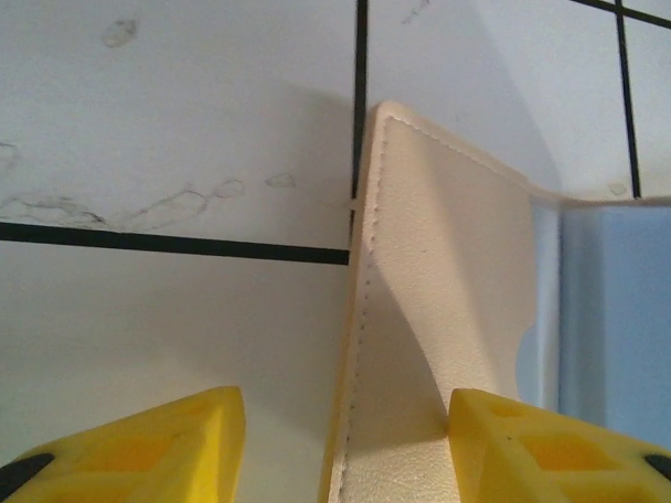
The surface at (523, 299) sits 0.12 metres from the camera.
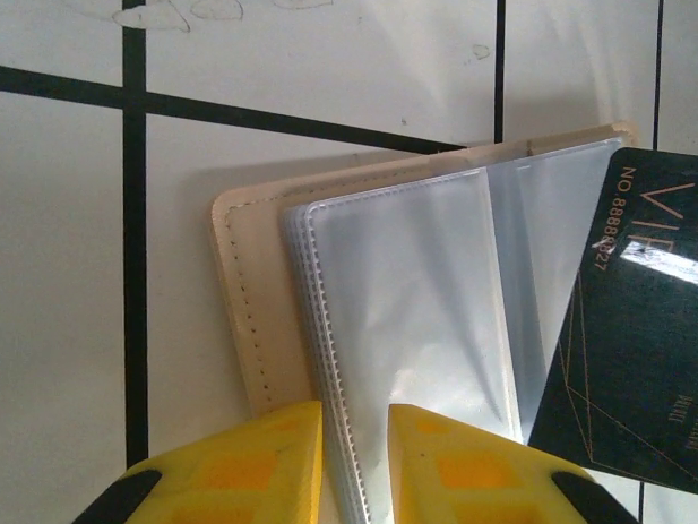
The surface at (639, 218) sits 0.11 metres from the camera.
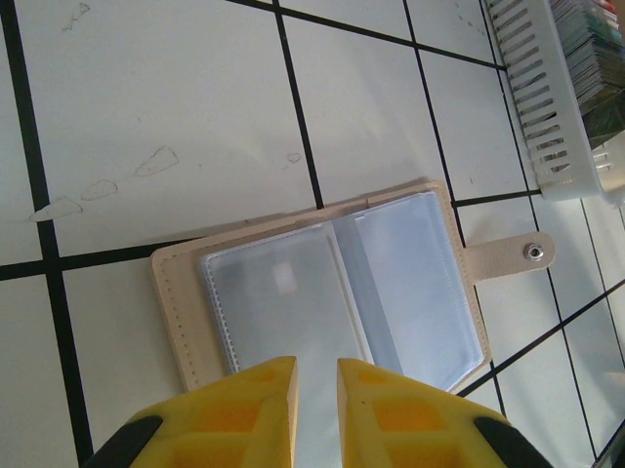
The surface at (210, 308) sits 0.13 metres from the camera.
